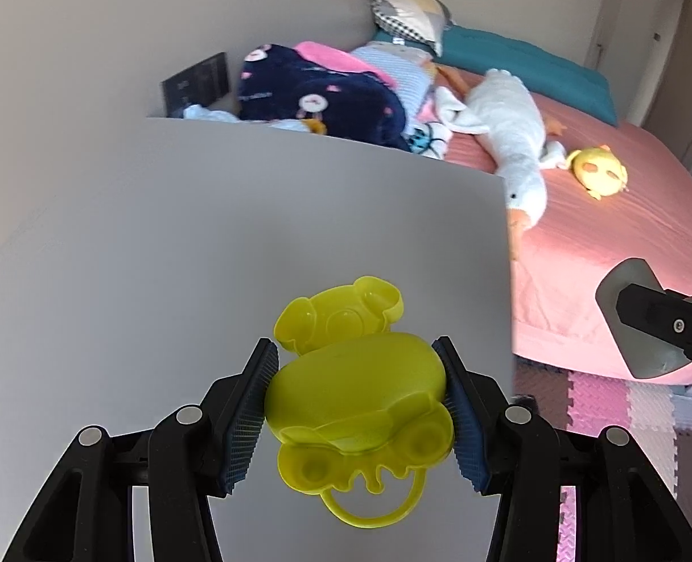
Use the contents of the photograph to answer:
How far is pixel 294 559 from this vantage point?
132 millimetres

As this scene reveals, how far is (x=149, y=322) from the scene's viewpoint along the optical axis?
0.212 m

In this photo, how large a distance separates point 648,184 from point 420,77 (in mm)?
1028

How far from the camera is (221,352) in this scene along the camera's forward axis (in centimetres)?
20.3

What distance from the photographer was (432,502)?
155 mm

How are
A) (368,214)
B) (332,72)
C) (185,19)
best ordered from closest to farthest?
1. (368,214)
2. (185,19)
3. (332,72)

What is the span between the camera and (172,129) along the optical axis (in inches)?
15.11

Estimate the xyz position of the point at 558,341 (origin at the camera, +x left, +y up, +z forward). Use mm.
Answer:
(-616, -182, 879)

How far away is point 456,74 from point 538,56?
24.41 inches

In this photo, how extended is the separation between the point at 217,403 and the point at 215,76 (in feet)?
2.053

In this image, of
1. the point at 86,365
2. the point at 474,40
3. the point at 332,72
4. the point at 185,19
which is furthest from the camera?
the point at 474,40

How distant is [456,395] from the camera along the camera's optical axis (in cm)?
9.2

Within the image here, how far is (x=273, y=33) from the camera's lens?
65.1 cm

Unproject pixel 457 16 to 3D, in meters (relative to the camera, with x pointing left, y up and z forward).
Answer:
(-0.847, 2.043, 2.045)

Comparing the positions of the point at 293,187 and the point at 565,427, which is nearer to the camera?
the point at 293,187

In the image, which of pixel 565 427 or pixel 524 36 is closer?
pixel 565 427

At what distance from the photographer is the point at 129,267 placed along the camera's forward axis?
24.0 cm

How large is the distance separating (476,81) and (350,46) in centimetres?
58.0

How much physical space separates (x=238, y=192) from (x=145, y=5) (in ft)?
1.129

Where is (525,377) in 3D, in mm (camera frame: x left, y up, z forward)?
(-564, -309, 978)

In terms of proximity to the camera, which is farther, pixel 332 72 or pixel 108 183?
pixel 332 72

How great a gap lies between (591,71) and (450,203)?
2.088m

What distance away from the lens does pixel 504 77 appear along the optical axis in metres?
0.973
